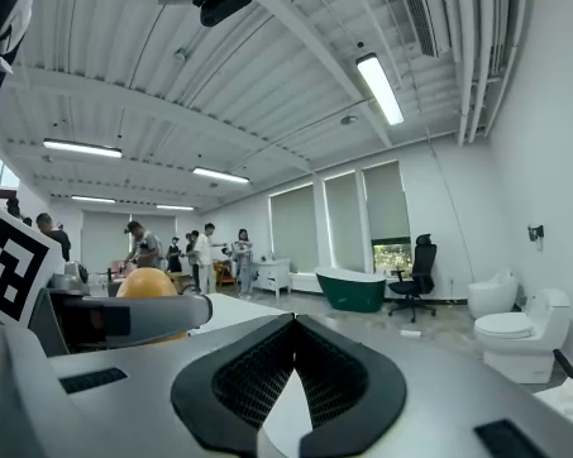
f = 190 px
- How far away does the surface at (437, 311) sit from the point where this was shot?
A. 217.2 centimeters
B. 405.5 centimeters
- A. 217.2 centimeters
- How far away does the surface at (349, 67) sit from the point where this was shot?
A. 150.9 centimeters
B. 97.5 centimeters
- A. 150.9 centimeters
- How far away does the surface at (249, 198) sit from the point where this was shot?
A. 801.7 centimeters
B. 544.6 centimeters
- B. 544.6 centimeters
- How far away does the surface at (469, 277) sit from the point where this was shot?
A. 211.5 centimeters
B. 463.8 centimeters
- A. 211.5 centimeters
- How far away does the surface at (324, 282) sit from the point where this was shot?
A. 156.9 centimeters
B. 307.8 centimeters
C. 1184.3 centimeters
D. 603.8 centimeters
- B. 307.8 centimeters
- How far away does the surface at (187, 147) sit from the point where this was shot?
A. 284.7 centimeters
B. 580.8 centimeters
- A. 284.7 centimeters
